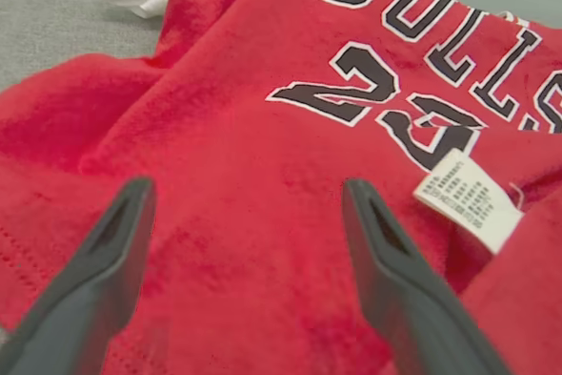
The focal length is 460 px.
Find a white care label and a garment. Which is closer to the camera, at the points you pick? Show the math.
White care label: at (456, 191), depth ≈ 15.3 cm
Garment: at (325, 72), depth ≈ 23.2 cm
Comparison: 15.3 < 23.2
Closer to the camera: white care label
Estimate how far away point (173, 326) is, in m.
0.138
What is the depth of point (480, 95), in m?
0.248
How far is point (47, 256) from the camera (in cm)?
13.8
